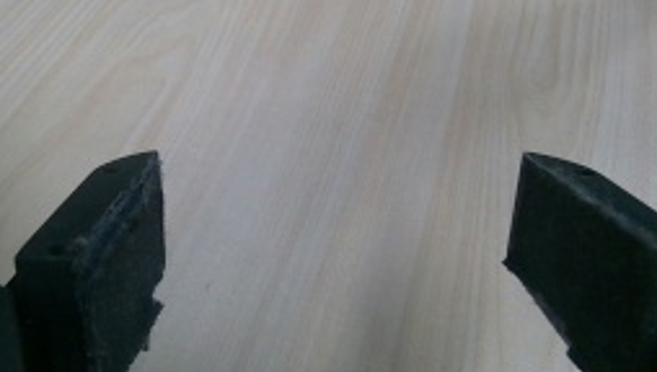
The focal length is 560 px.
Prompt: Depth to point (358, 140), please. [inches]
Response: Maybe 8.9 inches.

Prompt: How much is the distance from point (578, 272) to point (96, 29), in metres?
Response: ~0.259 metres

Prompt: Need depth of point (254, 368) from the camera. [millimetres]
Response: About 176 millimetres from the camera.

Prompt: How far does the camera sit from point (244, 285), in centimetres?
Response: About 19.2 centimetres.

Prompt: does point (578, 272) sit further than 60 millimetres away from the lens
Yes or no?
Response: Yes.

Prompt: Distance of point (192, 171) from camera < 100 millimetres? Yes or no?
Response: No.

